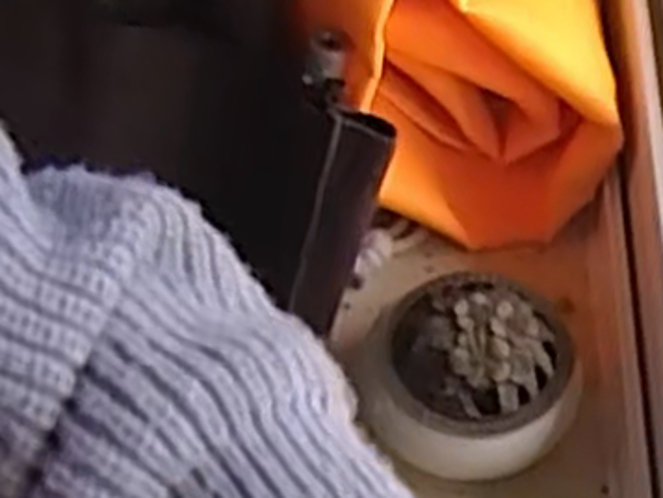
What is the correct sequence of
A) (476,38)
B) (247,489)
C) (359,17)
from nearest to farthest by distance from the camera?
(247,489)
(359,17)
(476,38)

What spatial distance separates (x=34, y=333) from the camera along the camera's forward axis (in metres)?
0.342

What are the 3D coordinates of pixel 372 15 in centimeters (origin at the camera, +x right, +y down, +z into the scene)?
(1.6, -8.9, 53.8)

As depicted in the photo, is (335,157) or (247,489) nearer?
(247,489)

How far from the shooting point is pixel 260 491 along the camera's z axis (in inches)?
13.78

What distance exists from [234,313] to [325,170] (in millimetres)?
178

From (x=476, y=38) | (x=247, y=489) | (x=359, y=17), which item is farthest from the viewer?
(x=476, y=38)

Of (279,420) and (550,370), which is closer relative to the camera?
(279,420)

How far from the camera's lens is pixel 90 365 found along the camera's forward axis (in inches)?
13.97

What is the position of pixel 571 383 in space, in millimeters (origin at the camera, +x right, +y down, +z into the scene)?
(98, 55, 570)

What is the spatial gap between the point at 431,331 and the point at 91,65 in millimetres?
172

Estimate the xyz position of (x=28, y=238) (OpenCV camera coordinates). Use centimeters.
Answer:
(-7.2, -0.2, 34.8)

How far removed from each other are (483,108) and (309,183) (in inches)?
4.81

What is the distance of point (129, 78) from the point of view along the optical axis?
0.577 meters

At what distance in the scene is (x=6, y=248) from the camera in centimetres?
34.3

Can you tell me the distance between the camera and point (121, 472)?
34.4cm

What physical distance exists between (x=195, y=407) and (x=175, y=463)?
1.4 cm

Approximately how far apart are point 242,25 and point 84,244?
23.6cm

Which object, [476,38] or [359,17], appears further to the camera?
[476,38]

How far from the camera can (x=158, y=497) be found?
0.350 meters

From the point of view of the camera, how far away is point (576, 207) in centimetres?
65.7

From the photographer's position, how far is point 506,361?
55.8 centimetres

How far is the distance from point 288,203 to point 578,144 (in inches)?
5.98
